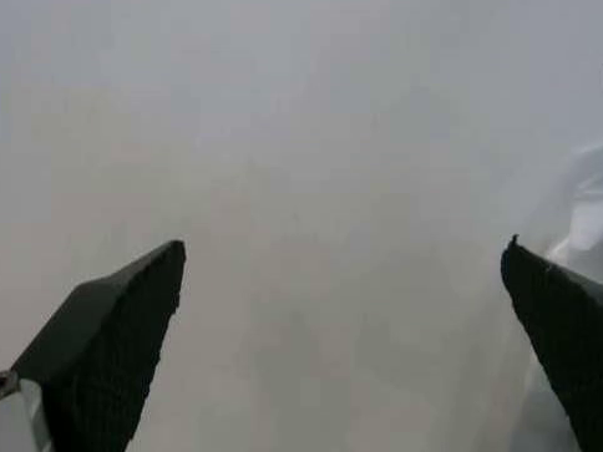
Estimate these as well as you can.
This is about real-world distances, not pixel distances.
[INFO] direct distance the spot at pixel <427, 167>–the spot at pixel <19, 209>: 45.4 centimeters
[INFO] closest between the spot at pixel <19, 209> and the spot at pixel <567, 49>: The spot at pixel <567, 49>
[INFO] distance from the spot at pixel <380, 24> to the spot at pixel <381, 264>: 18.1 centimeters
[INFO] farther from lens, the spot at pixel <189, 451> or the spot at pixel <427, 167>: The spot at pixel <189, 451>
